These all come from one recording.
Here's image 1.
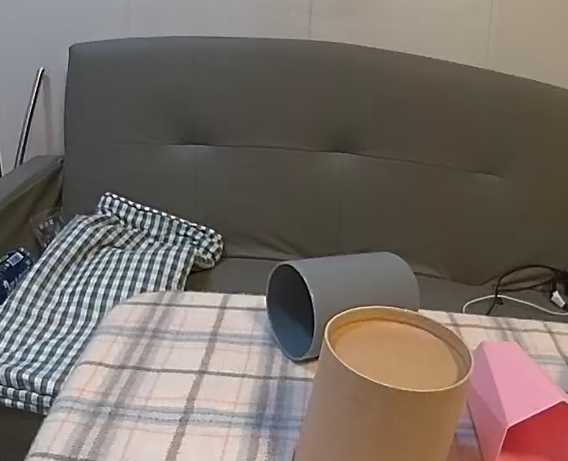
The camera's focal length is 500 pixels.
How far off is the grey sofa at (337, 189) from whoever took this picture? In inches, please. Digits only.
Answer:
39.1
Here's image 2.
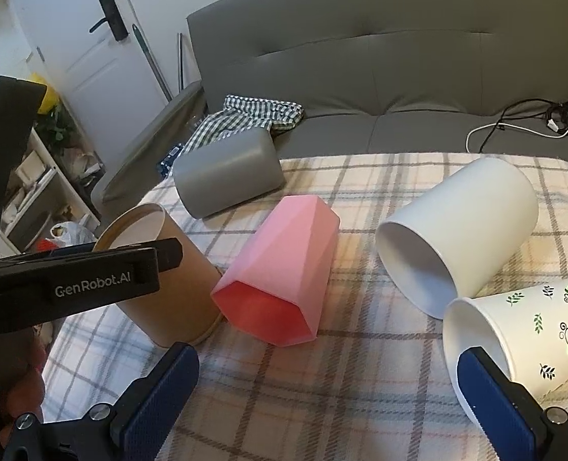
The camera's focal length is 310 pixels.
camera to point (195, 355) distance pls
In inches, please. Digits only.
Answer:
4.0
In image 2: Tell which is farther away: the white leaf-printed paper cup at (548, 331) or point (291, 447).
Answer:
point (291, 447)
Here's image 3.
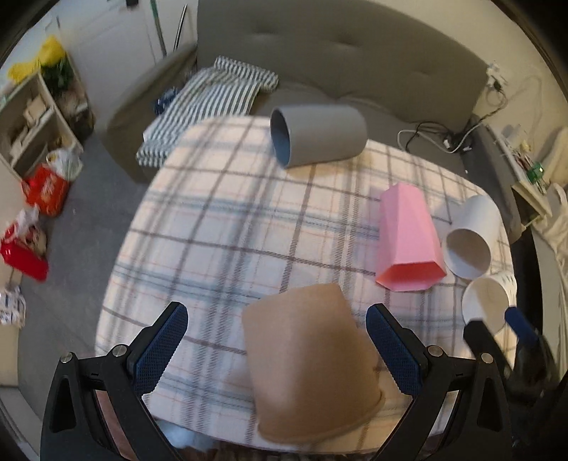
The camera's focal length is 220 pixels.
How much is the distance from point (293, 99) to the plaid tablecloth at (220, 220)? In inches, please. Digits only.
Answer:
25.7
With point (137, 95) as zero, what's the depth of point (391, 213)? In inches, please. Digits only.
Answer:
-11.7
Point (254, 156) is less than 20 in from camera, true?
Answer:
yes
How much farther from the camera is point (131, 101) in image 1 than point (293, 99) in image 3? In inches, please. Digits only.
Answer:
13.4
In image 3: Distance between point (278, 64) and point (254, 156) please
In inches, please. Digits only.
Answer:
26.2
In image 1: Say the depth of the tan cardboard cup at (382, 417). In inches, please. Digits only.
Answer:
7.9
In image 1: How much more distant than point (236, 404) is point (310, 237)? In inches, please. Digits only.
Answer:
27.9
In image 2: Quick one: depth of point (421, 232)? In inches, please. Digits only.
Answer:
5.7
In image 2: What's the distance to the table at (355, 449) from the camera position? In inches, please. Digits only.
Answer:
5.5
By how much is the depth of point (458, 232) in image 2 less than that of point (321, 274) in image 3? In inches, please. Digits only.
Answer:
2.2
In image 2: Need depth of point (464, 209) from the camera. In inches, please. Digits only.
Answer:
5.9
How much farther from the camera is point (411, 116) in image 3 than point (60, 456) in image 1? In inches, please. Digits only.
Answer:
15.6
